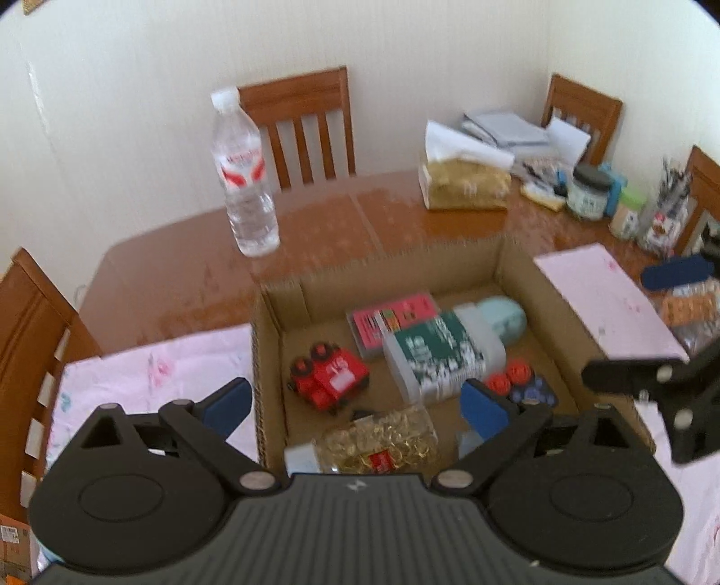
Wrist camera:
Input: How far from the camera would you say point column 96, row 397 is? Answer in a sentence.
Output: The z-distance from the camera to point column 96, row 397 is 28.8cm.
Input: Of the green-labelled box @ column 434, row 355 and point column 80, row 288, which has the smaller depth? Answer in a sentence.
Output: Checking the green-labelled box @ column 434, row 355 against point column 80, row 288, the one with less depth is the green-labelled box @ column 434, row 355.
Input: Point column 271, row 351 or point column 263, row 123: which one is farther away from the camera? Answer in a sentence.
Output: Of the pair point column 271, row 351 and point column 263, row 123, the one farther out is point column 263, row 123.
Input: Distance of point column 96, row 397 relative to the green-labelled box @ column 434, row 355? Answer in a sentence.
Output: Measured point to point, the green-labelled box @ column 434, row 355 and point column 96, row 397 are 36.6cm apart.
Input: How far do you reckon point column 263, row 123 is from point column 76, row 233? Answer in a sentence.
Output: distance from point column 263, row 123 to point column 76, row 233 is roughly 93.1cm
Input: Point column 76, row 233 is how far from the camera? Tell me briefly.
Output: Point column 76, row 233 lies at roughly 102.6cm from the camera.
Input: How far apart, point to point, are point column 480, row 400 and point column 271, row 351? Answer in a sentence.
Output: The segment joining point column 480, row 400 and point column 271, row 351 has a length of 20.0cm.
